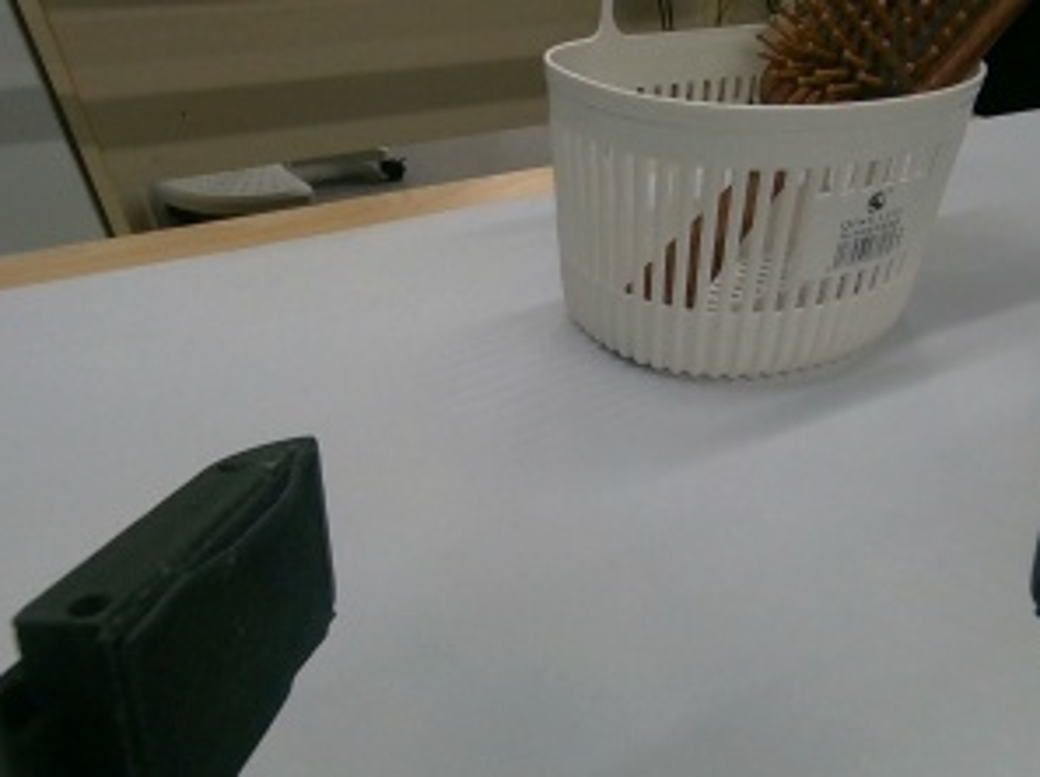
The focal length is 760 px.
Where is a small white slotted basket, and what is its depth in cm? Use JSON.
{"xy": [744, 211], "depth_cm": 24.4}
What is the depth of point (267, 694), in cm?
7.6
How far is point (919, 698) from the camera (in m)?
0.182
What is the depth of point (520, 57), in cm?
143.3
